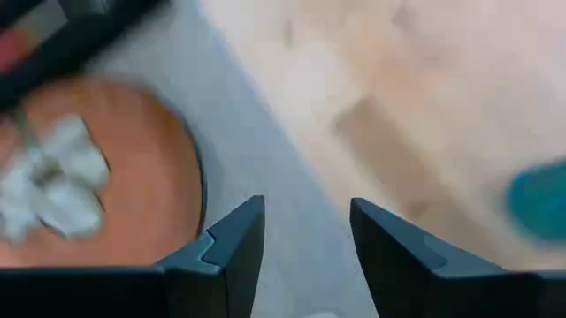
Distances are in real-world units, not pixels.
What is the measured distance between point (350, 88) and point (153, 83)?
0.197 meters

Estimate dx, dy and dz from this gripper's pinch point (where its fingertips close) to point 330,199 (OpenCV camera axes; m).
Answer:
(0.031, 0.016, 0.144)

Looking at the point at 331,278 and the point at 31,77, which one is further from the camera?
the point at 31,77

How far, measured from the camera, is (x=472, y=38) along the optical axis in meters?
0.270

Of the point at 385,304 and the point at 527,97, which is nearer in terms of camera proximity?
the point at 385,304

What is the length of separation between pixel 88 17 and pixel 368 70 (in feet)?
1.011

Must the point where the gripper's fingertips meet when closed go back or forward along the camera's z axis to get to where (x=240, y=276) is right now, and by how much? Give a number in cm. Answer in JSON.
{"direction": "back", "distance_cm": 4.1}

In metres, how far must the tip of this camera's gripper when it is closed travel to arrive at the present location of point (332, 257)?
0.152

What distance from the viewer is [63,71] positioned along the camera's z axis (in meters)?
0.305

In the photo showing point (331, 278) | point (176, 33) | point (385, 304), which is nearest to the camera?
point (385, 304)

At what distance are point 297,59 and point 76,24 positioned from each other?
0.251m

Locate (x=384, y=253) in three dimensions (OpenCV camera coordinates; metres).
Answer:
(0.028, 0.025, 0.078)

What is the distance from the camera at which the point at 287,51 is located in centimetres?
28.5

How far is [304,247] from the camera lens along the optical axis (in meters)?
0.247

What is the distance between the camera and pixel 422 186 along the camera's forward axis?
247 mm

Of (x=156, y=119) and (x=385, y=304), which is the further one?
(x=156, y=119)

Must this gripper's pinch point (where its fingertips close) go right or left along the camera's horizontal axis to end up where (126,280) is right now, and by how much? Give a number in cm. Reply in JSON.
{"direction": "left", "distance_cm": 2.9}

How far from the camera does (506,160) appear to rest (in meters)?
0.245

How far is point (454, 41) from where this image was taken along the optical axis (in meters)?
0.271

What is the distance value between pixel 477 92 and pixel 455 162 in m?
0.070

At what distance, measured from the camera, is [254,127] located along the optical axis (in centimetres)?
27.2

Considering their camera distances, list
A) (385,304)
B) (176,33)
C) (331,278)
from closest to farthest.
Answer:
(385,304) < (331,278) < (176,33)

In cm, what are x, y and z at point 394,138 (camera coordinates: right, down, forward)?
(10.1, -2.0, 25.8)

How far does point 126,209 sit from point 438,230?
10.87 inches

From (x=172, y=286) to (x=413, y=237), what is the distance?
60 millimetres

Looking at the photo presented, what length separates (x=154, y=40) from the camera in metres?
0.301

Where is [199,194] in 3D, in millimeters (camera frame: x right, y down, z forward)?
(-74, 31, 254)
